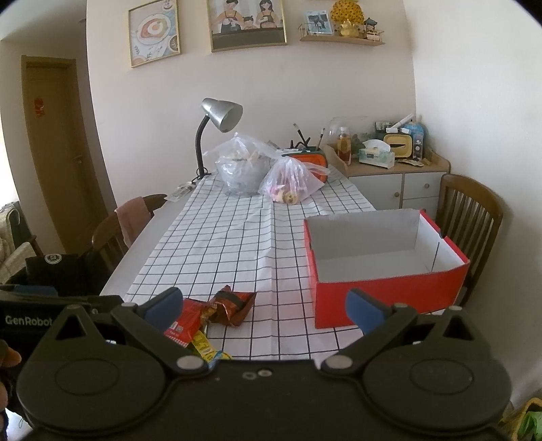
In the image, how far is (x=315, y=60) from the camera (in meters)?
1.049

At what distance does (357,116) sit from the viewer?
3.902 ft

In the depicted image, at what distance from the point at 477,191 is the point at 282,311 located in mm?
996

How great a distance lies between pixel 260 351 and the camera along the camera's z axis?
368 mm

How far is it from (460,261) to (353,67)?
1168 mm

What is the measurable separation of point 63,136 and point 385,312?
2870 millimetres

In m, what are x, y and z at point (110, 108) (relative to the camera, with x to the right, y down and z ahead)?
(-0.856, -0.674, 1.075)

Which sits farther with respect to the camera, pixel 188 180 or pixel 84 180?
pixel 84 180

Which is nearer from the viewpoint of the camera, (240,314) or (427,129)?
(240,314)

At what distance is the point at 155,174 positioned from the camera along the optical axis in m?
1.276

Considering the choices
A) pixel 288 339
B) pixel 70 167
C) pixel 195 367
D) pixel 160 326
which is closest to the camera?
pixel 195 367

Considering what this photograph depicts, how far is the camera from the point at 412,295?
1.132 feet

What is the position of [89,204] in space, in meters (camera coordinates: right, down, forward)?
(-1.961, -0.302, 2.291)

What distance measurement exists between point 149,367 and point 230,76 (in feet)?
4.274

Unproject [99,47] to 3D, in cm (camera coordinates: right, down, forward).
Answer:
(-93.3, -102.3, 88.2)

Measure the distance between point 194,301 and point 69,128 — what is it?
270.9 cm

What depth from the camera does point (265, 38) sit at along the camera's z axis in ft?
3.191

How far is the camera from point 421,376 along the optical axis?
4.5cm

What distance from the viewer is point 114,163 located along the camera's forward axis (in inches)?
48.30

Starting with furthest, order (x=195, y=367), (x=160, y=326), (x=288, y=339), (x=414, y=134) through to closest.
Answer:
(x=414, y=134) → (x=288, y=339) → (x=160, y=326) → (x=195, y=367)

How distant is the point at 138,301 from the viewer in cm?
48.9

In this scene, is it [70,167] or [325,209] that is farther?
[70,167]

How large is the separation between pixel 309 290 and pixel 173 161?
1079 millimetres
